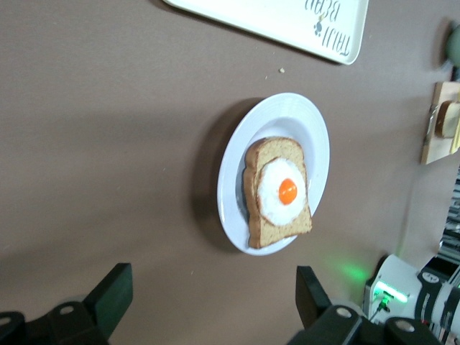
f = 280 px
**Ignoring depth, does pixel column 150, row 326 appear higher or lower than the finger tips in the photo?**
Pixel column 150, row 326 is lower in the photo.

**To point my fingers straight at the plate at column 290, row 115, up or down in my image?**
It's up.

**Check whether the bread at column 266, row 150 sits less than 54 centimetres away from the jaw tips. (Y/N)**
Y

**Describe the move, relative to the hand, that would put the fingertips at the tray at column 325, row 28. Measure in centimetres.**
To get to the tray at column 325, row 28: 14.8 centimetres to the right, 25.8 centimetres up and 27.0 centimetres forward.

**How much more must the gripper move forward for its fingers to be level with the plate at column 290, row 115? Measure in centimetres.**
Still 21.0 centimetres.

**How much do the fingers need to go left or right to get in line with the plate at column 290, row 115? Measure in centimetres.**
From here, 8.5 centimetres to the right.

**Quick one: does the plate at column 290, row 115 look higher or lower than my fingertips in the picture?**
The plate at column 290, row 115 is higher in the picture.

